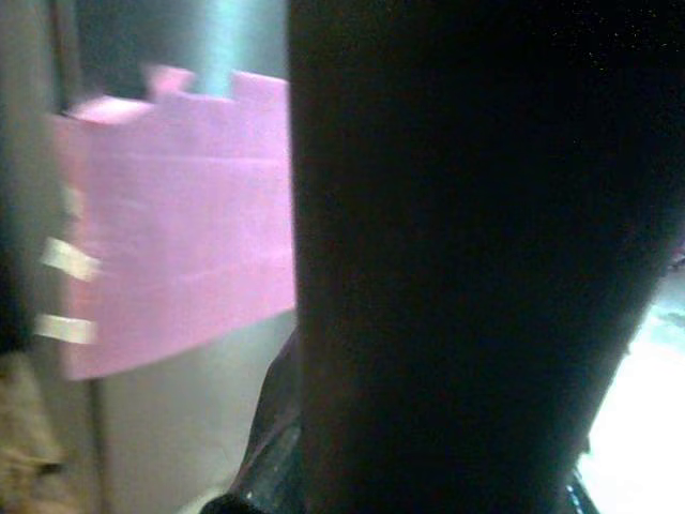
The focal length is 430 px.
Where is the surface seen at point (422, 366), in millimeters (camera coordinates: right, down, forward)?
(12, 17, 66)

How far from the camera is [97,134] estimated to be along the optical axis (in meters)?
0.48

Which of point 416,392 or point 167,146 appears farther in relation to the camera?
point 167,146

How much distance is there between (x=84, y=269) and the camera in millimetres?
518

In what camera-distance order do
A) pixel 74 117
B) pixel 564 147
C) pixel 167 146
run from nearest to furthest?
pixel 564 147, pixel 74 117, pixel 167 146

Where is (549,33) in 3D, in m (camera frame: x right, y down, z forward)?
(0.023, -0.024, 0.049)

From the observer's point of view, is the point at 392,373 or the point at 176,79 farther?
the point at 176,79

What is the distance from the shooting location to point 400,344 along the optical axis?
0.218 feet

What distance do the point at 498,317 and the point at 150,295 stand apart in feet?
2.00

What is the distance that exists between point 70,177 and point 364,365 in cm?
51.5

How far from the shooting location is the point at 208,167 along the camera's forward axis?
0.60 meters

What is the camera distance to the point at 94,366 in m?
0.58

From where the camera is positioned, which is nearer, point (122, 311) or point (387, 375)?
point (387, 375)

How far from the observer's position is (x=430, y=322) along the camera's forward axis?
0.06 m

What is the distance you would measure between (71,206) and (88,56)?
16.0 cm

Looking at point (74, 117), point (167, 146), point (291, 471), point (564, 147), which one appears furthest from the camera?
point (167, 146)

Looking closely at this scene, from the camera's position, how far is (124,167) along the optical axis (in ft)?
1.68

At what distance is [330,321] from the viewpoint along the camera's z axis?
0.07 meters

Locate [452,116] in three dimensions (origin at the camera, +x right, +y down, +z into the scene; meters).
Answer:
(0.013, -0.016, 0.052)

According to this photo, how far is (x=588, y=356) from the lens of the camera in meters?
0.06

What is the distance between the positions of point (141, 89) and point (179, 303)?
300 millimetres

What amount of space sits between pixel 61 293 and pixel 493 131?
1.947 ft
